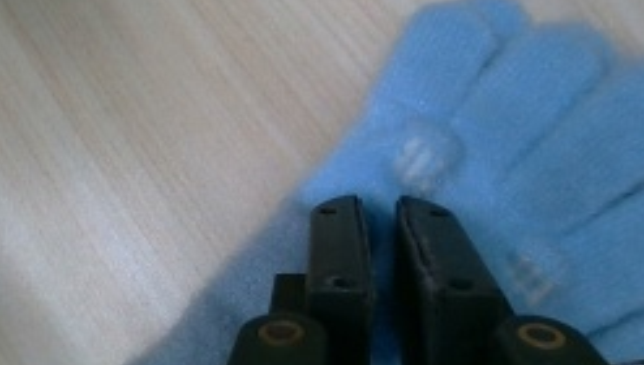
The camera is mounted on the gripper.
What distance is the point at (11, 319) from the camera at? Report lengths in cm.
13.2 centimetres

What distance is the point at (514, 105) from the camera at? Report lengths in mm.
109 millimetres

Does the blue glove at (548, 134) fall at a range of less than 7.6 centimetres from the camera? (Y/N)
N

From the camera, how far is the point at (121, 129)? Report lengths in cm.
13.5 centimetres

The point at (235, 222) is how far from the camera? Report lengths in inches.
5.1 inches

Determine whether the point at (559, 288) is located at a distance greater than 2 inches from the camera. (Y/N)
Y

